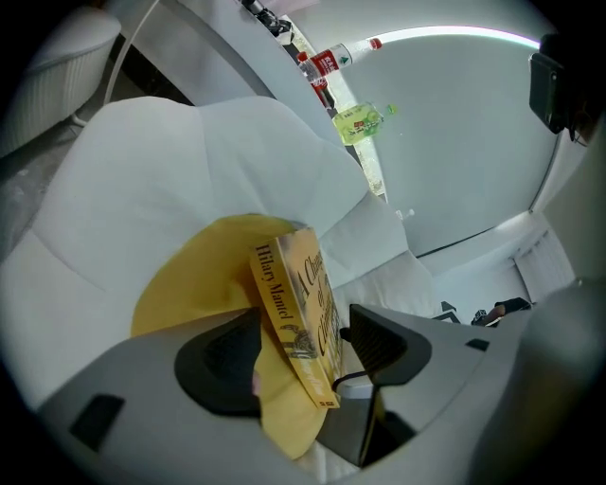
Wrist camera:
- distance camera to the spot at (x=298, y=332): 10.2cm.
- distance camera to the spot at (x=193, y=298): 8.9cm.
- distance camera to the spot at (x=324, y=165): 25.8cm.
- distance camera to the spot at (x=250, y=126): 14.5cm.
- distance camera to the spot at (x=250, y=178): 15.8cm.
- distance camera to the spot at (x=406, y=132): 45.2cm.
